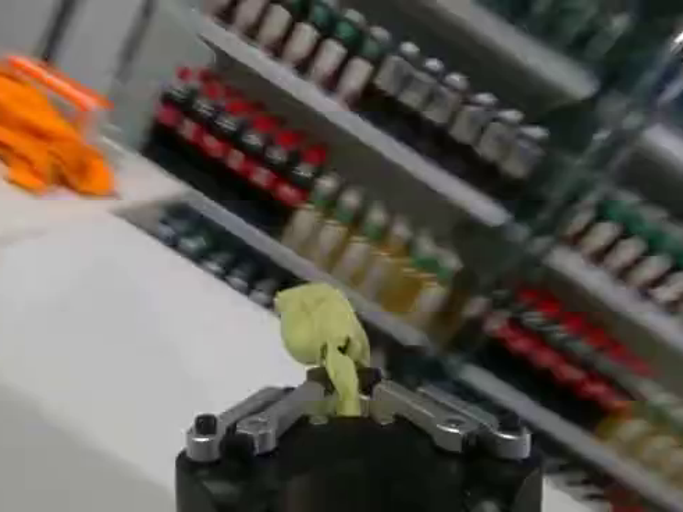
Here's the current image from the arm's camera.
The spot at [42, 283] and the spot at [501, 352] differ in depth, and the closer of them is the spot at [42, 283].
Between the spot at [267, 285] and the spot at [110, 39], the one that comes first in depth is the spot at [267, 285].
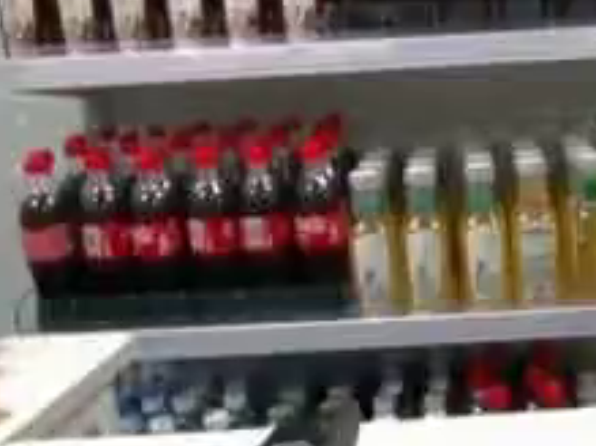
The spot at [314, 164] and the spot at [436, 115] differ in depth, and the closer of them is the spot at [314, 164].
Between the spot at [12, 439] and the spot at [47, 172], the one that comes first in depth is the spot at [12, 439].
